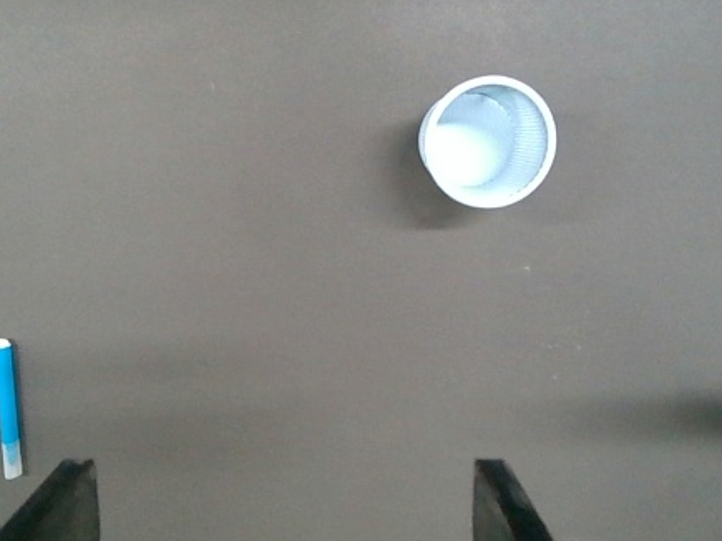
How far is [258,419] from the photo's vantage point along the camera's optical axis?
58.3cm

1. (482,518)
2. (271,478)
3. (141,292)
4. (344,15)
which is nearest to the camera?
(482,518)

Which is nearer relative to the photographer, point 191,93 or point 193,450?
point 191,93

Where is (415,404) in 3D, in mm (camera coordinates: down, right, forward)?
(119, 48, 583)

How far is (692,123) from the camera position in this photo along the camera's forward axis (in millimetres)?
543

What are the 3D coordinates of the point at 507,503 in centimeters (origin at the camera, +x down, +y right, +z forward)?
(4.6, 2.9, 13.0)

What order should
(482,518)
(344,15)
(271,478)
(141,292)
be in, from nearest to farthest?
1. (482,518)
2. (344,15)
3. (141,292)
4. (271,478)

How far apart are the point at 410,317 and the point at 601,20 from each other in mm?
289

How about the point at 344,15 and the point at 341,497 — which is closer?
the point at 344,15

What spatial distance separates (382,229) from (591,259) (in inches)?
7.10

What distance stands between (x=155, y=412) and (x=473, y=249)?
32.1 centimetres

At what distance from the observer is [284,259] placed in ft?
1.82

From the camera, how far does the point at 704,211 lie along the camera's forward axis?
0.56m

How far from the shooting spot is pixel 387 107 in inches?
20.98

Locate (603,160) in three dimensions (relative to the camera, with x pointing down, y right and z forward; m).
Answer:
(-0.092, 0.201, 0.546)

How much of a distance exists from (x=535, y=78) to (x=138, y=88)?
329 millimetres

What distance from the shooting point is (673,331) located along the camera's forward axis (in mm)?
577

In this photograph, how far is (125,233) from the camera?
54.7cm

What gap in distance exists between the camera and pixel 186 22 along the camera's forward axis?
1.692 ft

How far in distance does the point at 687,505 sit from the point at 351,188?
0.42m

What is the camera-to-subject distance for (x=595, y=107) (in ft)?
1.76

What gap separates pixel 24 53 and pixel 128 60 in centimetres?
9.0

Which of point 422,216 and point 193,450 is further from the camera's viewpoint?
point 193,450
